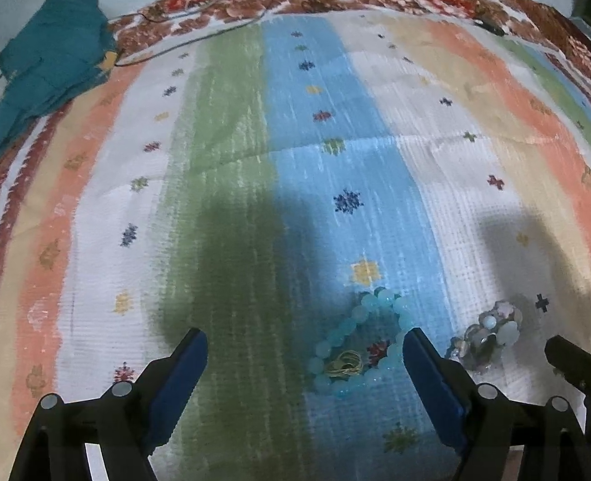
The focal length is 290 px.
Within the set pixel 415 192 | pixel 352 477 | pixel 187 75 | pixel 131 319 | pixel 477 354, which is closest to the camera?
pixel 352 477

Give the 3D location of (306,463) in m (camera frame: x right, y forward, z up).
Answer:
(0.005, 0.133, -0.132)

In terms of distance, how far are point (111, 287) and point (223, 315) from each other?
10.6 centimetres

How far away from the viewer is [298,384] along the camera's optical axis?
0.521 feet

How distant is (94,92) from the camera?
0.395 meters

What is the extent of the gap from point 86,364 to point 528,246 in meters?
0.378

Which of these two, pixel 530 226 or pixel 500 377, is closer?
pixel 500 377

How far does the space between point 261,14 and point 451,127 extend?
47.2cm

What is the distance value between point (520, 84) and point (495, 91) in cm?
10.3

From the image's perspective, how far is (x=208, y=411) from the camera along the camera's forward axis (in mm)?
151

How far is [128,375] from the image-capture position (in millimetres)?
165

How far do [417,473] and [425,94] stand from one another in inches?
14.26

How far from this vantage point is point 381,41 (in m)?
0.360

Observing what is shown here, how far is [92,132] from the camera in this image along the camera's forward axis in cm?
31.9

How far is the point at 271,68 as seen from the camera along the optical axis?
331 millimetres

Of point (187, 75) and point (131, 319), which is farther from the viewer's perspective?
point (187, 75)

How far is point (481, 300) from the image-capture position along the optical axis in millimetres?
171

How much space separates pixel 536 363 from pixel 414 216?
0.152 metres

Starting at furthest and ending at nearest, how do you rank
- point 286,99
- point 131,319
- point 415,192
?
point 286,99 → point 415,192 → point 131,319

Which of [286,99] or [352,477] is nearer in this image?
[352,477]

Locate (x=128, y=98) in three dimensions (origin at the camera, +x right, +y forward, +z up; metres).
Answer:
(-0.256, 0.346, 0.221)

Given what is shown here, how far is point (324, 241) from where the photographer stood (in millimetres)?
206

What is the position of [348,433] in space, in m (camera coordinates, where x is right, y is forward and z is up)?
(0.031, 0.141, -0.115)
